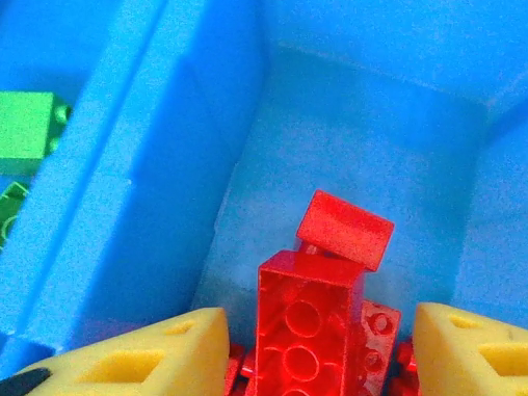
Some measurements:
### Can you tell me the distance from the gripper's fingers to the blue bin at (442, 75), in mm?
I estimate 161 mm.

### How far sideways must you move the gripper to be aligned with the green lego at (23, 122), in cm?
13.3 cm left.

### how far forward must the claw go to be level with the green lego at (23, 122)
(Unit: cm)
Approx. 10.4 cm.

